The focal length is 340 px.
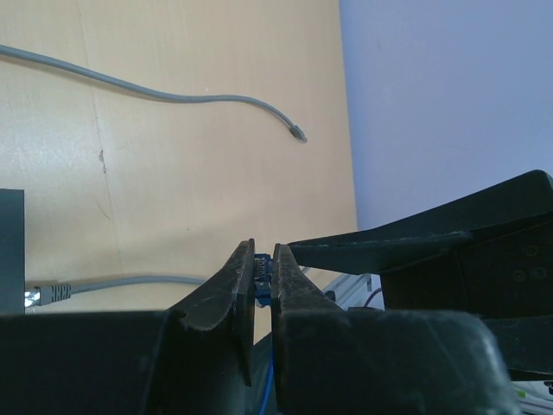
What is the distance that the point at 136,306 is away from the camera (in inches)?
12.24

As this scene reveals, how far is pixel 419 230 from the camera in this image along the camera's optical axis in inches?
6.43

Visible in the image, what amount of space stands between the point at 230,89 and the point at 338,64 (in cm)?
39.7

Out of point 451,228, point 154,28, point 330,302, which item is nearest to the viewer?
point 330,302

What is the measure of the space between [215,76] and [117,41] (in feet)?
0.415

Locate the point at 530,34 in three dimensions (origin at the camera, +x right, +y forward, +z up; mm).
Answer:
(451, 601, 319)

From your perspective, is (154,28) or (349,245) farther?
(154,28)

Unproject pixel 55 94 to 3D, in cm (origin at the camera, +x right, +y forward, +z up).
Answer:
(-17.0, 25.5, 9.0)

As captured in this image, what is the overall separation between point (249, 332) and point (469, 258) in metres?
0.124

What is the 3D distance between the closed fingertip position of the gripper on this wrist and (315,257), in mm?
30

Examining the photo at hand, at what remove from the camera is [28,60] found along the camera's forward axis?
0.238 meters

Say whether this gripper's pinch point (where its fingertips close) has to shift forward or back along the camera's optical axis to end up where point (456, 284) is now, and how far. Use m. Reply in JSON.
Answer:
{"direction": "forward", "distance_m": 0.022}

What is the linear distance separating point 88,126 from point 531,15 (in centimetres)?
74.0

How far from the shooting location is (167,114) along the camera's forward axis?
0.343 metres

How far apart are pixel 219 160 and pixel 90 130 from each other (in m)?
0.155

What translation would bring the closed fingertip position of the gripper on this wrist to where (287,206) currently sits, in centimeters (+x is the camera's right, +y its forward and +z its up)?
(1.9, 39.1, 2.6)

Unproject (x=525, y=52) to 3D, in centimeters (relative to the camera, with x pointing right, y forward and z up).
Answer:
(44.8, 60.8, 29.0)

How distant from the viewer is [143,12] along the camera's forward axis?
1.053ft

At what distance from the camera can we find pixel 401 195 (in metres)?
0.760

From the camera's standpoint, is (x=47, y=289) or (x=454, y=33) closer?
(x=47, y=289)

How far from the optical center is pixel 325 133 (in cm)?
66.8

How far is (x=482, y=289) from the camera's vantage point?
161 mm

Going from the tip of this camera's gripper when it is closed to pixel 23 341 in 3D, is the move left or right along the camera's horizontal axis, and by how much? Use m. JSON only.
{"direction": "left", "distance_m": 0.018}

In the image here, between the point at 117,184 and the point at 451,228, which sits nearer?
the point at 451,228

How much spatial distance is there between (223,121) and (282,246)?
31.2 centimetres

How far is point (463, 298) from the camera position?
6.60 inches

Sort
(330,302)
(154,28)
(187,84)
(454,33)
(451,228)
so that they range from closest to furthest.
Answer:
1. (330,302)
2. (451,228)
3. (154,28)
4. (187,84)
5. (454,33)
